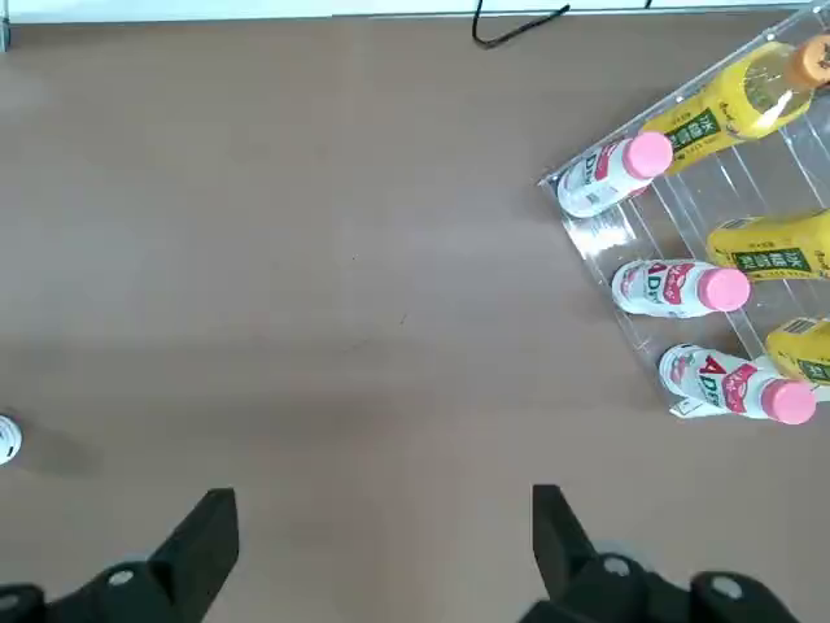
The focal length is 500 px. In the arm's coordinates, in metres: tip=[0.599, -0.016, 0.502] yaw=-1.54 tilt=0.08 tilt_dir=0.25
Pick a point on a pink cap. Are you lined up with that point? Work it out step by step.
Pink cap: pixel (646, 156)
Spot straight below the gripper: (417, 339)
Error right in the picture ≈ 0.206 m
Error up in the picture ≈ 0.179 m
Picture right, in the arm's axes = (cos(yaw), sin(yaw)) = (cos(-1.54), sin(-1.54)) = (0.031, -1.000)
Picture up, in the arm's axes = (-sin(yaw), cos(yaw)) = (1.000, 0.031)
Move = error right × picture right + error up × picture up = 0.206 × (0.031, -1.000) + 0.179 × (1.000, 0.031) = (0.185, -0.200) m
New position = tip + move = (0.599, -0.016) + (0.185, -0.200) = (0.784, -0.216) m
Distance to move = √(0.185² + (-0.200)²) = 0.272 m
Lined up (within 0.02 m)? 0.272 ≥ 0.02, so no
